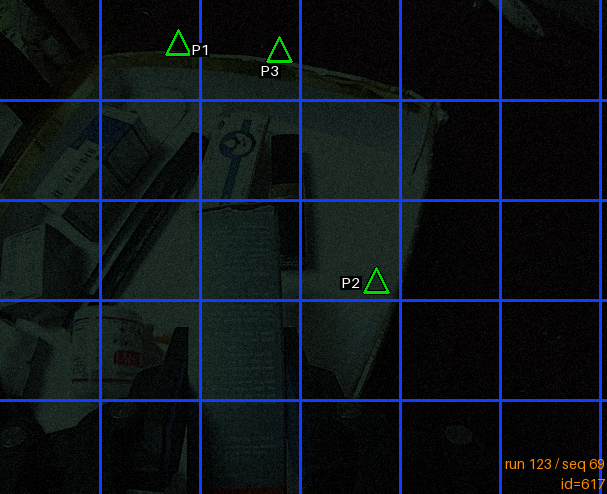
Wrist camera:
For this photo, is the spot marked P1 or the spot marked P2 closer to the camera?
spot marked P2

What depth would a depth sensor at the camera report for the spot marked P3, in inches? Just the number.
10.1

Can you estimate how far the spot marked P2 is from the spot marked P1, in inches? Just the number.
10.0

